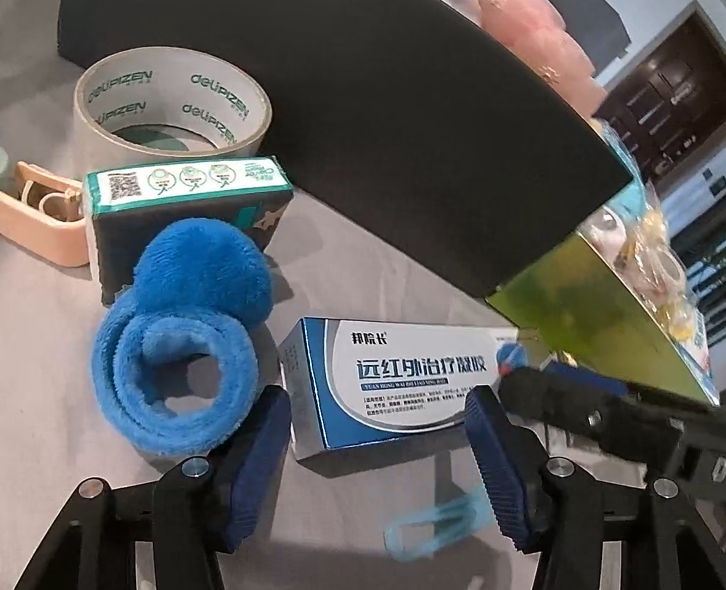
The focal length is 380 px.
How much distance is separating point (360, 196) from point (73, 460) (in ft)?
0.573

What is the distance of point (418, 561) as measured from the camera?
119mm

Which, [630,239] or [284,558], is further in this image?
[630,239]

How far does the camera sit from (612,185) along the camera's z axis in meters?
0.153

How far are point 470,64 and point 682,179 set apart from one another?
10.723 ft

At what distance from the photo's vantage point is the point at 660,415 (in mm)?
84

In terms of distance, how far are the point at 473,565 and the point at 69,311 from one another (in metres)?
0.184

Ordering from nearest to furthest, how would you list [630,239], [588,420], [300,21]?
1. [588,420]
2. [300,21]
3. [630,239]

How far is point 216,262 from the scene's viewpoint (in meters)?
0.099

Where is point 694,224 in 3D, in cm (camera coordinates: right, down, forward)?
(267.1, -58.4, 218.6)

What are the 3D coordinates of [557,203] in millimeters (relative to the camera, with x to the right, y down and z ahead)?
(97, -46, 171)

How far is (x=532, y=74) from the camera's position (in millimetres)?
129

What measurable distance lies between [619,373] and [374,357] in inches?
8.67

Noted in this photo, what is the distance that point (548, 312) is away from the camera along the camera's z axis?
0.221m

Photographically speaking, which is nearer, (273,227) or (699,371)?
(273,227)

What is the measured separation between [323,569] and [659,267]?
263 millimetres

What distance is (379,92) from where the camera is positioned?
0.504ft

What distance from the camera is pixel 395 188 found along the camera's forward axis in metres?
0.189

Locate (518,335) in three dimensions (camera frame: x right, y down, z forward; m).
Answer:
(0.096, 0.025, 0.222)

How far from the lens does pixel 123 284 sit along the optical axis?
109 millimetres

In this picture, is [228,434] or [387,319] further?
[387,319]

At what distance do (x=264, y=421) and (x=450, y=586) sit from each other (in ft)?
0.341

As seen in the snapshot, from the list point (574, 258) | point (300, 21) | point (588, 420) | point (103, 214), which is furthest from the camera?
point (574, 258)
